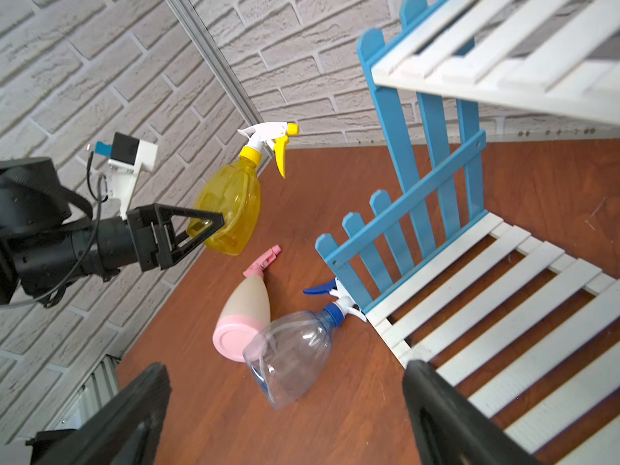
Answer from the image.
### Given the gripper's current pointing direction, how far ahead of the fingertips is the yellow bottle in centimetres?
29.0

### If I wanted my jaws lined up with the yellow bottle, how far would I slide sideways in centimetres? Count right as positive.
-8.6

